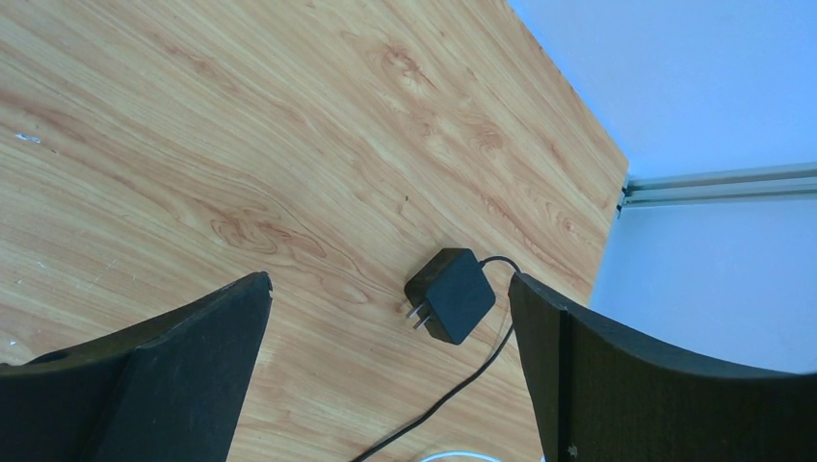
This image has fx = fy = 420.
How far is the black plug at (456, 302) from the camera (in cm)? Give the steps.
True size ≈ 6.7 cm
Endpoints: (422, 268), (477, 323)
Size in pixels = √((477 - 422)² + (323 - 268)²) = 78 px
Depth = focal length × true size / size in pixels = 420 × 6.7 / 78 = 36.1 cm
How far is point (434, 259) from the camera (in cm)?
36.7
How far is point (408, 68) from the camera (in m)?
0.36
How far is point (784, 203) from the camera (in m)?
0.48
